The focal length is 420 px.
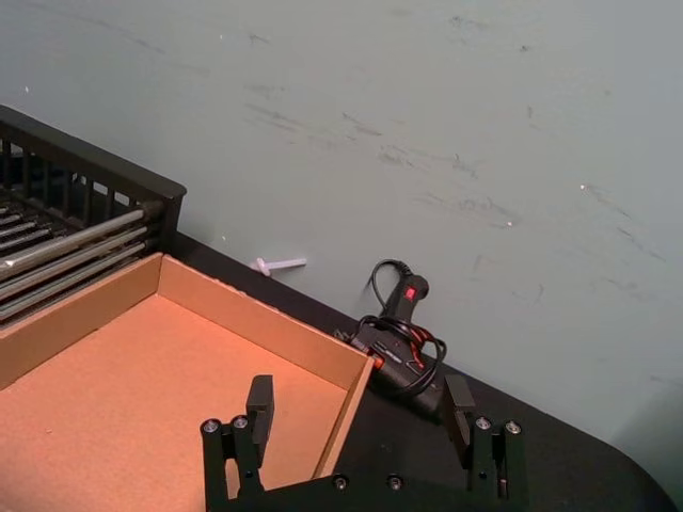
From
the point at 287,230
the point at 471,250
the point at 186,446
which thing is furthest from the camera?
the point at 287,230

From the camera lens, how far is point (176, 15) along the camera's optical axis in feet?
1.309

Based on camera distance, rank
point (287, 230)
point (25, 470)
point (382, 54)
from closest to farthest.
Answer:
point (25, 470) → point (382, 54) → point (287, 230)

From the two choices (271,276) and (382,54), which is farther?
(271,276)

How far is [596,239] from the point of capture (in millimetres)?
345

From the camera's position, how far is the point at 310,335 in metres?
0.338

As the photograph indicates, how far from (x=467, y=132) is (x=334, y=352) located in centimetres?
21.2

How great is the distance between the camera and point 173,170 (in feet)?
1.506

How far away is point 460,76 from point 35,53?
1.532 ft

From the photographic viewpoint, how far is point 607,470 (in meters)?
0.365

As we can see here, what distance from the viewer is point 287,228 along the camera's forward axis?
437 millimetres

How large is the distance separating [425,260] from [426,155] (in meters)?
0.098

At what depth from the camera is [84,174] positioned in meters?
0.359

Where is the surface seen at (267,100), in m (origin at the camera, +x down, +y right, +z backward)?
(-0.153, -0.073, -0.397)

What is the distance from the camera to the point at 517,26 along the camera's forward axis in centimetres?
31.5

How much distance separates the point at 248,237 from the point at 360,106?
183 millimetres

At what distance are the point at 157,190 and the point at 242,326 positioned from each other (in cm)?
13.5

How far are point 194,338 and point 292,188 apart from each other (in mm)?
173

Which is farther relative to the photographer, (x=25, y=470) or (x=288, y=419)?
(x=288, y=419)

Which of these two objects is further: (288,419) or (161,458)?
(288,419)

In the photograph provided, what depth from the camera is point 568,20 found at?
0.303m

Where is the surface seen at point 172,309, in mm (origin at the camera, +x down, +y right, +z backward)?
(41, -147, -358)

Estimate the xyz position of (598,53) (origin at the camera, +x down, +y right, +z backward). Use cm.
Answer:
(-15.3, 18.6, -30.4)
